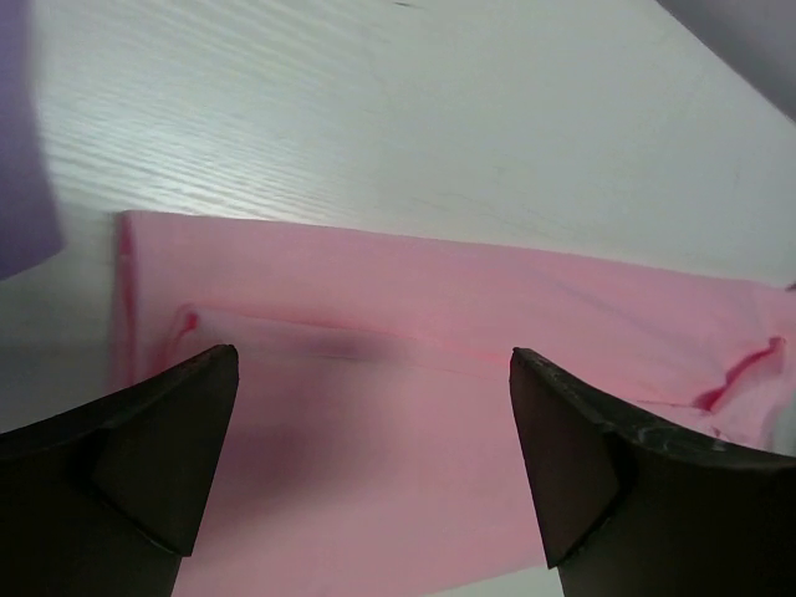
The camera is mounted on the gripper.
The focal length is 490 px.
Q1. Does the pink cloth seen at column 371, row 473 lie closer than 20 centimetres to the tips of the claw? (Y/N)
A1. Y.

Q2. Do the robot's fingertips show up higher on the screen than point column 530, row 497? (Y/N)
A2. Y.

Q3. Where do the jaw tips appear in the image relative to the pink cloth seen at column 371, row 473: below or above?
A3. Above.

